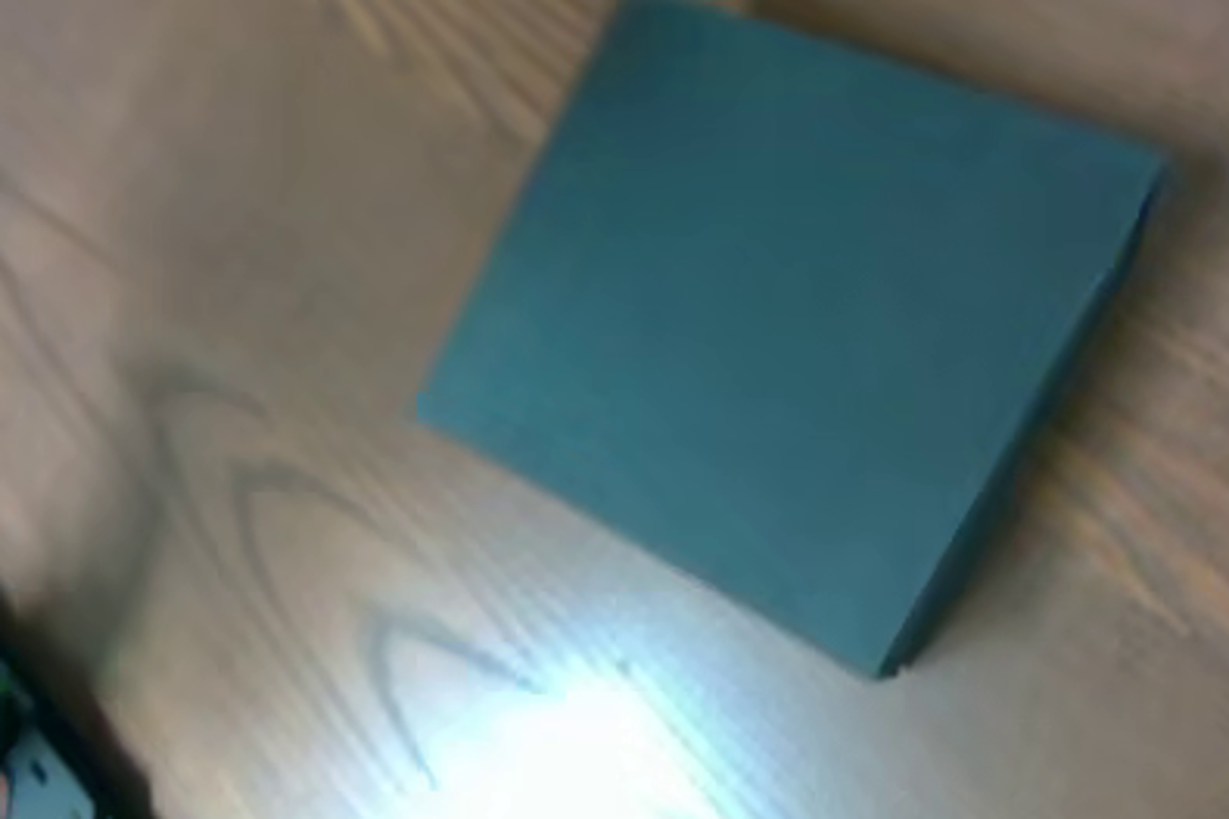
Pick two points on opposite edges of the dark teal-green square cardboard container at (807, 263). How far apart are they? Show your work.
Actual size ~ 17.9 cm
Edge pixels: (660, 553), (904, 66)
Apparent size = sqrt((904 - 660)**2 + (553 - 66)**2) = 545 px
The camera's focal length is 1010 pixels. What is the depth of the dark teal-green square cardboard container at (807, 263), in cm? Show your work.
Depth = focal length * actual size / apparent size = 1010 * 17.9 / 545 = 33.2 cm
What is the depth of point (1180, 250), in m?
0.369
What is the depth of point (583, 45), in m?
0.470
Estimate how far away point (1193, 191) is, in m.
0.369
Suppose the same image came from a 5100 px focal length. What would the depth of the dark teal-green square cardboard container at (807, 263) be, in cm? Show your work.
Depth = focal length * actual size / apparent size = 5100 * 17.9 / 545 = 167.5 cm
